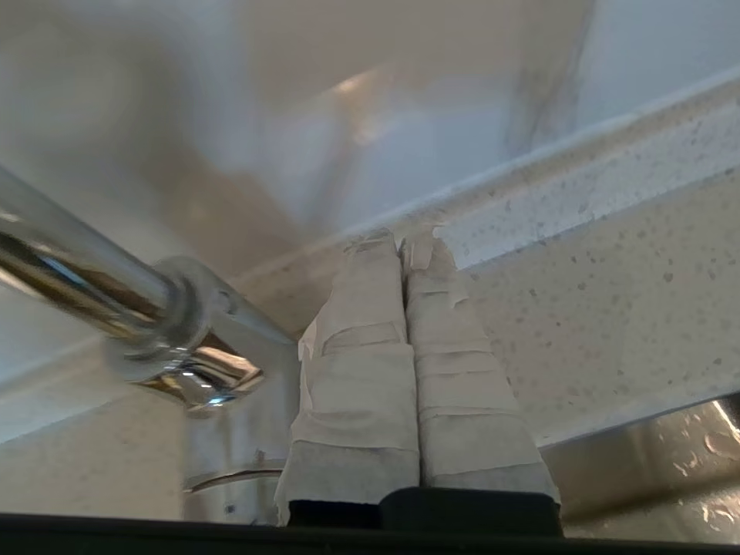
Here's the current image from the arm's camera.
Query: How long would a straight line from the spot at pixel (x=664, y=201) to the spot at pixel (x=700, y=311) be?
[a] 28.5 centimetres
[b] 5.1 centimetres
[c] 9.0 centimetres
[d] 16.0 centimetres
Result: [b] 5.1 centimetres
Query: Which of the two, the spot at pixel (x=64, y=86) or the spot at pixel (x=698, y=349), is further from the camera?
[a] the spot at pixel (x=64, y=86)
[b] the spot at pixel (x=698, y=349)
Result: [b] the spot at pixel (x=698, y=349)
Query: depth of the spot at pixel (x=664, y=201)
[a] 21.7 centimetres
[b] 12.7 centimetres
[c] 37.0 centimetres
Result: [a] 21.7 centimetres
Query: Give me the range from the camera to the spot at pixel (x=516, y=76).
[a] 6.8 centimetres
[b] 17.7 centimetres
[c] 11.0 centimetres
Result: [b] 17.7 centimetres
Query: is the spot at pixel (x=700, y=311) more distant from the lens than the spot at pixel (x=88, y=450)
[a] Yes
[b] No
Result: [b] No
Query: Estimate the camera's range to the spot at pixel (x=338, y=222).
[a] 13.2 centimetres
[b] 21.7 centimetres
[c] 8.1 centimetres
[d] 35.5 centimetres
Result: [b] 21.7 centimetres
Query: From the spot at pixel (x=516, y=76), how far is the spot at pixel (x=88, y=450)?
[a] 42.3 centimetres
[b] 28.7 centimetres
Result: [b] 28.7 centimetres
